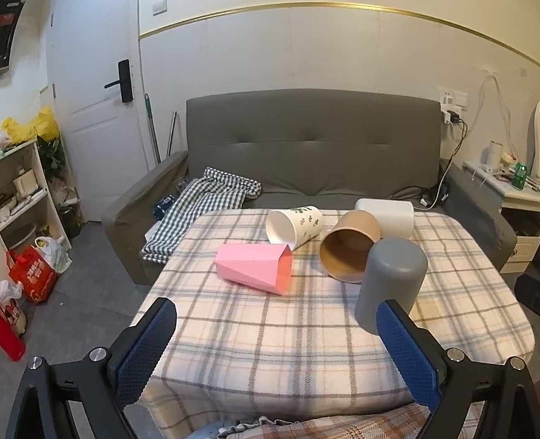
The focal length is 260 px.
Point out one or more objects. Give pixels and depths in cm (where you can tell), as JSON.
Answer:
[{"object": "grey cup", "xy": [391, 282], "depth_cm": 22.5}, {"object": "white leaf-print cup", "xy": [293, 225], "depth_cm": 38.2}, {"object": "brown cup", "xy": [349, 250], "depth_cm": 40.8}, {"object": "checked cloth", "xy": [201, 203], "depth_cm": 93.3}, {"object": "plaid-covered table", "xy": [285, 331], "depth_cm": 28.1}, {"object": "shelf", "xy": [15, 193]}]

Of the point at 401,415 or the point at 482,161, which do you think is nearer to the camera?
the point at 401,415

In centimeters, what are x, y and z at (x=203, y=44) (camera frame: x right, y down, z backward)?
(-32.3, -84.3, -98.7)

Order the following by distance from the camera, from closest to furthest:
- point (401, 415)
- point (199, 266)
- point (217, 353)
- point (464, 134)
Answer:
point (401, 415) < point (217, 353) < point (199, 266) < point (464, 134)

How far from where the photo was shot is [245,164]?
110.2 cm

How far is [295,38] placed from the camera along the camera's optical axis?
92.2 cm

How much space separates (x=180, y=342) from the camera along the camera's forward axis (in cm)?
26.9

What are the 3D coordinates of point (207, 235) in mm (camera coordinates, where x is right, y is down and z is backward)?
(-118, 30, -476)

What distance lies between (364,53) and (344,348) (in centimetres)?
114.1

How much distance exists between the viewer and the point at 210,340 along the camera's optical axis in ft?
0.897

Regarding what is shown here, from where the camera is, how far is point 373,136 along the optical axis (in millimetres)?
962

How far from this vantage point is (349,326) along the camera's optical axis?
0.278 meters

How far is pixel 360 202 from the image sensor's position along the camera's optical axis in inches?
16.65

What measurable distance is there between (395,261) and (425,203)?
0.885 metres

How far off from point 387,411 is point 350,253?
255 mm

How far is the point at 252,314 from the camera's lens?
0.309m

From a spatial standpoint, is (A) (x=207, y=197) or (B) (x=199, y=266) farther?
(A) (x=207, y=197)

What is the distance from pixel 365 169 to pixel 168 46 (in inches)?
44.68
